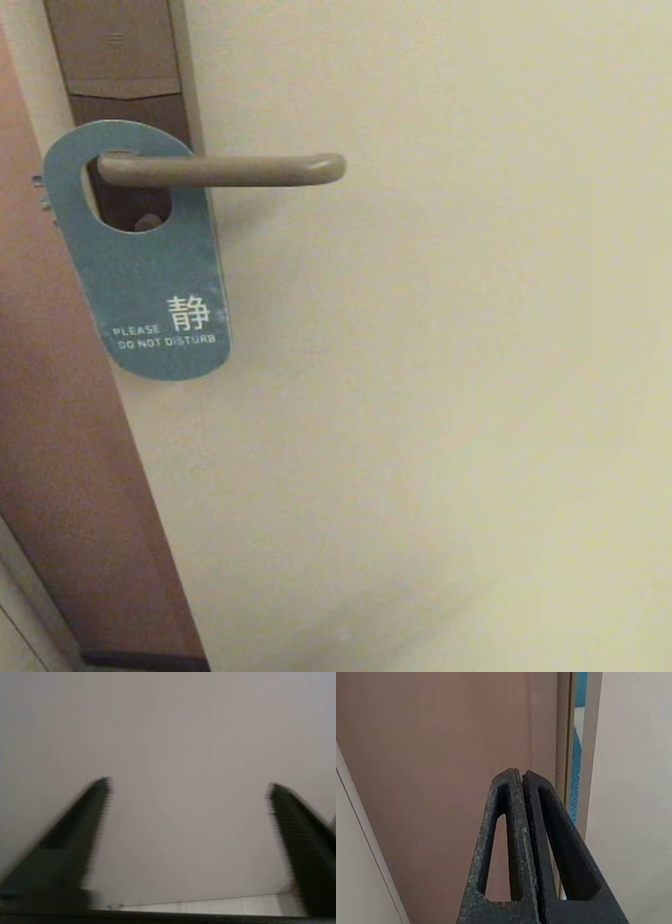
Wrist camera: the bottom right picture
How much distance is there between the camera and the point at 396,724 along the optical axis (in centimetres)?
57.3

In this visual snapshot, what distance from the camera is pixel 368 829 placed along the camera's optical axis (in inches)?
22.78

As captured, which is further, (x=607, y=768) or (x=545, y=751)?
(x=545, y=751)

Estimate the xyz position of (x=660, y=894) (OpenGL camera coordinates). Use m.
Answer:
(0.252, -0.157, -0.648)

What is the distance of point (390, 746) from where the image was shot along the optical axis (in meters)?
0.597

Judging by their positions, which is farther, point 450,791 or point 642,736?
point 450,791

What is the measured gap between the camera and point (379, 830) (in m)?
0.709

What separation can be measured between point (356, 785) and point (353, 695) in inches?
6.47

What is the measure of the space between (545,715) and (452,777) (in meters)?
0.178

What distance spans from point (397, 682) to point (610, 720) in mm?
290

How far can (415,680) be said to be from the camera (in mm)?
532

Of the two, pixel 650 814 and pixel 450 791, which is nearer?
pixel 650 814

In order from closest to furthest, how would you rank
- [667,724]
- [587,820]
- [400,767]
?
[667,724], [587,820], [400,767]

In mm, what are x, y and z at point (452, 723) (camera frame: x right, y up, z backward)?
(-77, 110, -579)

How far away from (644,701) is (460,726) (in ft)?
0.879

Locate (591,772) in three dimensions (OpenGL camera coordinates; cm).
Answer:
(10.3, 3.1, -47.2)

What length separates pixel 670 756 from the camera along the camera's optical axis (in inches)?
18.47

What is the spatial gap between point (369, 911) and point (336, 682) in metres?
0.327

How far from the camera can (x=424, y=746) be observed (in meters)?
0.601

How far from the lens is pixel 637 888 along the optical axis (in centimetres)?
63.2

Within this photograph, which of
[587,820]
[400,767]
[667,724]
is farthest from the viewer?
[400,767]

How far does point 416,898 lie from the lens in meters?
0.842

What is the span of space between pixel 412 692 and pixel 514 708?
0.481 ft
